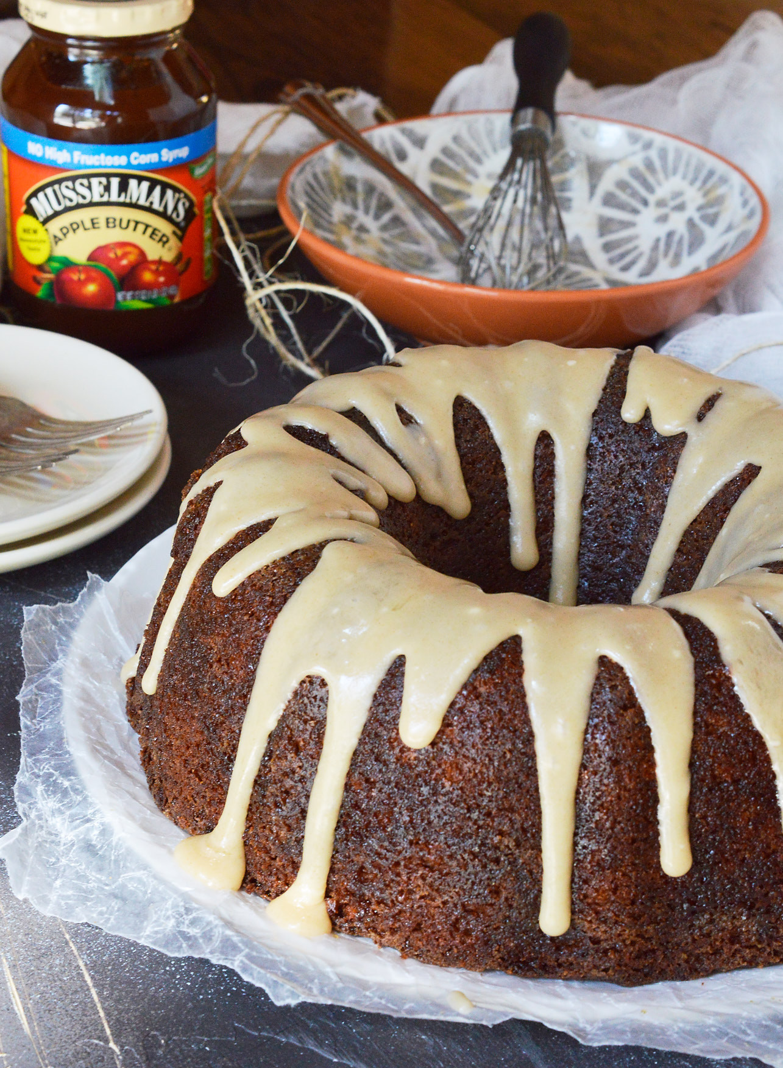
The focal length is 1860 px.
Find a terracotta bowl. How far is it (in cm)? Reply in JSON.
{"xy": [607, 209], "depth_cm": 70.5}
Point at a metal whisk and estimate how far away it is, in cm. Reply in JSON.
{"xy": [523, 181], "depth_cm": 66.9}
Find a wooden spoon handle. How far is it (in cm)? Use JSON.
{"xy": [361, 145], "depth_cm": 67.8}
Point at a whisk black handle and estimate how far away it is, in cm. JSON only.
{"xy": [540, 60], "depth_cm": 68.7}
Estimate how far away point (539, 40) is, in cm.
68.6
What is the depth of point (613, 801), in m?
0.44
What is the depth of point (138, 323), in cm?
63.6
